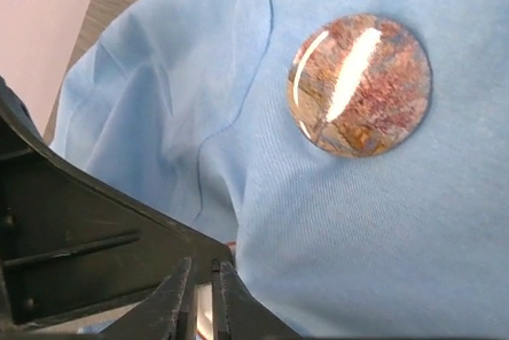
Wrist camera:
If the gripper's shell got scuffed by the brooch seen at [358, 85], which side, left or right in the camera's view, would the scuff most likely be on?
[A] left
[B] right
B

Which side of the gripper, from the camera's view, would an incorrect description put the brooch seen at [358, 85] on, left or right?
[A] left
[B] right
A

